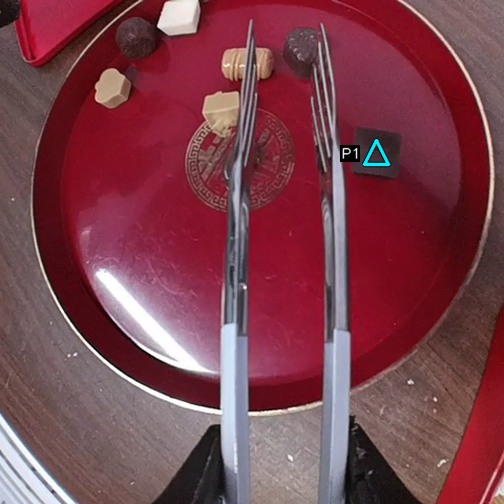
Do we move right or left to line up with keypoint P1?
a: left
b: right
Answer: b
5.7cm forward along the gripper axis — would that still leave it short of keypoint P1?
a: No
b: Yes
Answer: b
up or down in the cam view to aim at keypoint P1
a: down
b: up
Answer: b
